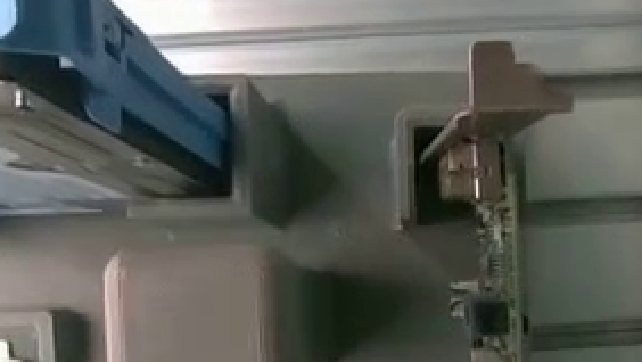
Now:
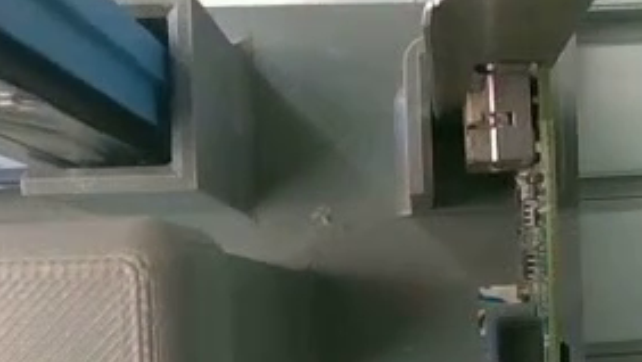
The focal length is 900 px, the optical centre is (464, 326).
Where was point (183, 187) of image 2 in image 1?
[241, 212]
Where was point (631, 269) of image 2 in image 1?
[577, 269]
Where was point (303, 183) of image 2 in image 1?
[328, 203]
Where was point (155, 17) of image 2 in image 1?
[221, 93]
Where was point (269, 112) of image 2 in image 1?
[302, 149]
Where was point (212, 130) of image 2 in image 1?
[263, 168]
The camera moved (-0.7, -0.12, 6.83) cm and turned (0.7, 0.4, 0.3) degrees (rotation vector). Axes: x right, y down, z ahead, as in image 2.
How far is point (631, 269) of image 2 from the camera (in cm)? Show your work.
Match in image 1: (577, 269)
Lens distortion: small
Corrected for the turn = (577, 269) rotated by (-0.7, -0.4, -0.3) degrees = (570, 280)
Parallax in x = 570 - 631 = -61 px
Pixels from centre = 570 - 464 = 106 px
Depth = (focal length · move right - pixels from centre · move ahead) / parallax = (900 · (-0.7) - 106 · 6.83) / (-61) = (-630 - 723.98) / (-61) = -1353.98 / (-61) = 22.2 cm
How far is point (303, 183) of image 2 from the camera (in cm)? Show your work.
Match in image 1: (328, 203)
Lens distortion: small
Corrected for the turn = (328, 203) rotated by (-0.7, -0.4, -0.3) degrees = (321, 215)
Parallax in y = 215 - 183 = 32 px
Pixels from centre = 215 - 326 = -111 px
Depth = (focal length · move down - pixels from centre · move ahead) / parallax = (900 · (-0.12) - (-111) · 6.83) / 32 = (-108 - (-758.13)) / 32 = 650.13 / 32 = 20.3 cm
